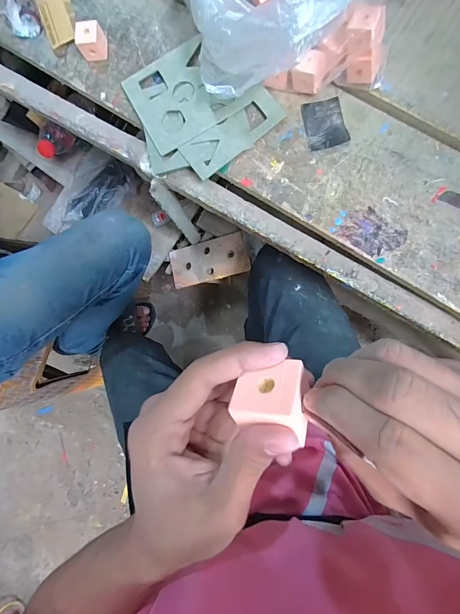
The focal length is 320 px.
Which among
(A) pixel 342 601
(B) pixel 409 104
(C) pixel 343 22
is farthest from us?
(B) pixel 409 104

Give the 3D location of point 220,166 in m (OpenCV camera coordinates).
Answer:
(-0.013, -0.185, 0.423)

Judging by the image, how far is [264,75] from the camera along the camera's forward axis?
1.095 ft

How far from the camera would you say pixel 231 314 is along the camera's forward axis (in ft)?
3.44

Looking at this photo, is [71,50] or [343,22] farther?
[71,50]

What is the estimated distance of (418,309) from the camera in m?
0.41

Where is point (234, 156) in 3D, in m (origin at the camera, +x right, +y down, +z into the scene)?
(0.006, -0.197, 0.424)

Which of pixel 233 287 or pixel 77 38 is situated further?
pixel 233 287

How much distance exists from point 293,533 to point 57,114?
2.005 ft

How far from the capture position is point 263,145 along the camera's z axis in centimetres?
42.4

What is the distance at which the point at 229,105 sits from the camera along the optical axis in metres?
0.42

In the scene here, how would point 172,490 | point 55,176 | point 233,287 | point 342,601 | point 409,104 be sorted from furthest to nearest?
1. point 233,287
2. point 55,176
3. point 409,104
4. point 342,601
5. point 172,490

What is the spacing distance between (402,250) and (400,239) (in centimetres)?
1.4

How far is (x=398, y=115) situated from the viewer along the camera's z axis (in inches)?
16.08

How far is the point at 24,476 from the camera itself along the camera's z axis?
1.14m

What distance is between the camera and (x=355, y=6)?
350 millimetres

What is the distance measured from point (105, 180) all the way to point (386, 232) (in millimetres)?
657

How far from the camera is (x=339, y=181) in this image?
0.41 m

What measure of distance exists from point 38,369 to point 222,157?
551 millimetres

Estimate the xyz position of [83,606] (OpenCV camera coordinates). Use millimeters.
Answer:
(-101, 206, 222)

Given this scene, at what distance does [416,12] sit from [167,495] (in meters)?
0.60

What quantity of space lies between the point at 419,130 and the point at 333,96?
11.7 cm

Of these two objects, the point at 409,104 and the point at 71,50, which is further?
the point at 71,50
